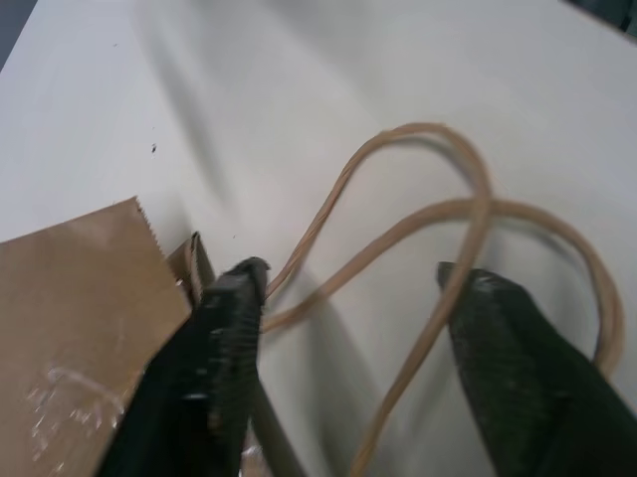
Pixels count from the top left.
### please estimate depth for pixel <310, 428>
(in inches) Just the number.
4.5

### Tell me the distance between pixel <212, 209> and pixel <562, 283>. (in inches) Just the number.
5.1

### Tell me if pixel <254, 376> is beyond 1 in from the camera.
yes

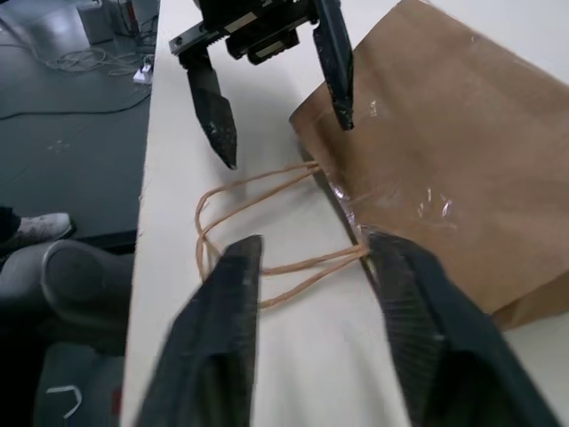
### please estimate depth for pixel <498, 76>
(in inches) Just the number.
6.8

### Tell me the distance between pixel <242, 286> and pixel <502, 108>. (in inches) Just the number.
6.4

### Tell me if pixel <287, 16> is beyond 3.4 in from the camera.
yes

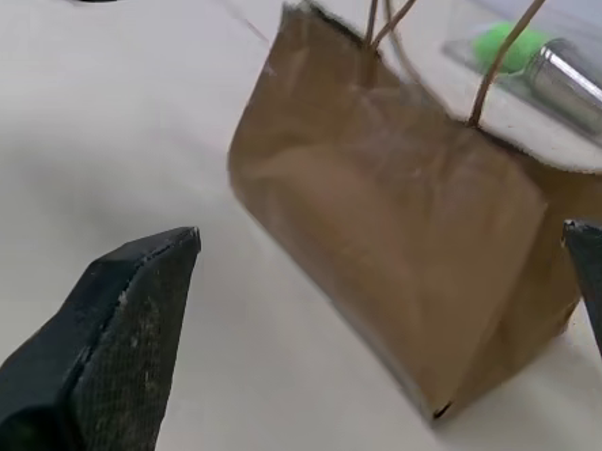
### please estimate depth for pixel <371, 203>
(in inches) Just the number.
10.0

### Tell me the distance between pixel <333, 235> and pixel <453, 72>. (in inches) Just the number.
14.2

### Tell me if pixel <453, 72> is beyond 40 in from the camera.
no

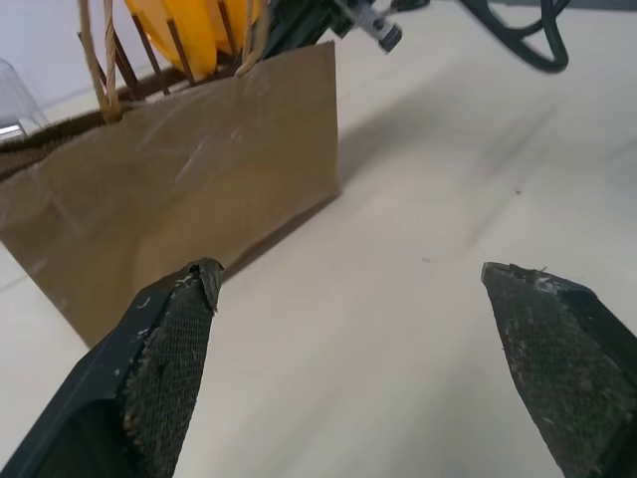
### please estimate depth for pixel <492, 247>
(in inches) Just the number.
9.8

### Tell me the distance between pixel <275, 205> and pixel <211, 60>. (in inches) Just the number.
12.4

### Tell me if pixel <211, 60> is beyond 10 in from the camera.
yes

